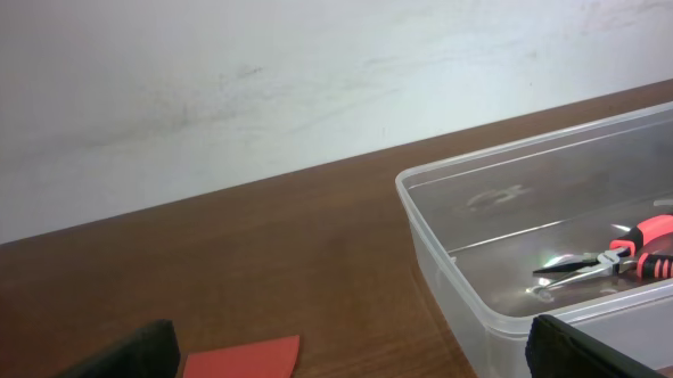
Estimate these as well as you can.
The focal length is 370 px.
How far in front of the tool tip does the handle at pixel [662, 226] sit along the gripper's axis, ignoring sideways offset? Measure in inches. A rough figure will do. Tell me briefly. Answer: 8 inches or so.
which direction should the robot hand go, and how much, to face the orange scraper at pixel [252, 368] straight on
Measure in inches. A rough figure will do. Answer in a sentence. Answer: Translate 3 inches to the left and 7 inches down.
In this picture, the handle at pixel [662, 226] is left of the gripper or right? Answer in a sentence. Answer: I'd say right.
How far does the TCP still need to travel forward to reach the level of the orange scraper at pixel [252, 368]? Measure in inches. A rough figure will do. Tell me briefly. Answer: Around 5 inches to go.
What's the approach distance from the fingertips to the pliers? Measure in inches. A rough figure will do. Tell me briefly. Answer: 7 inches or so.
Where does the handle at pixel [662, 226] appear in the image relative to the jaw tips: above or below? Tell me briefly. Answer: In the image, the handle at pixel [662, 226] is above the jaw tips.
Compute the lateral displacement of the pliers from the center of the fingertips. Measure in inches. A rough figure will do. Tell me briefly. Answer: About 9 inches to the right.
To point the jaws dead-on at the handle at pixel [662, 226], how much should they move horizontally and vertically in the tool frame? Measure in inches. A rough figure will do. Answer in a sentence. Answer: The sideways and vertical offset from the gripper's axis to the handle at pixel [662, 226] is 11 inches to the right and 3 inches down.
